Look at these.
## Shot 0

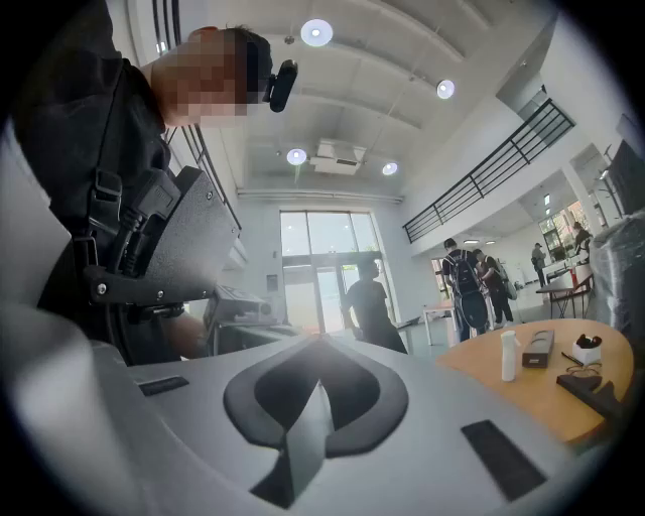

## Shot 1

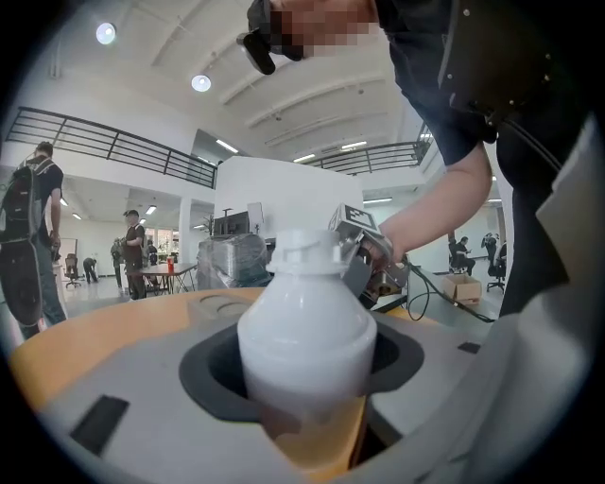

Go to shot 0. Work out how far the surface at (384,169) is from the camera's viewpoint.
5.7 metres

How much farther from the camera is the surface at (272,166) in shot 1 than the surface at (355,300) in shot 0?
1.8 metres

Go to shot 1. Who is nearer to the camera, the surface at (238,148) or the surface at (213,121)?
the surface at (213,121)

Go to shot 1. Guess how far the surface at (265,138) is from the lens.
7.5 metres

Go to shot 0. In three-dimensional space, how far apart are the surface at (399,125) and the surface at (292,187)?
5.3 metres

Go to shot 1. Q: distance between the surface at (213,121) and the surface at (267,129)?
3.1 metres

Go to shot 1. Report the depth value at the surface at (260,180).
4.0 metres

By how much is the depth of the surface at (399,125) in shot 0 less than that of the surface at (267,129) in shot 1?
2.1 metres

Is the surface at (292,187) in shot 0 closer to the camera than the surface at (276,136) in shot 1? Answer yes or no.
yes

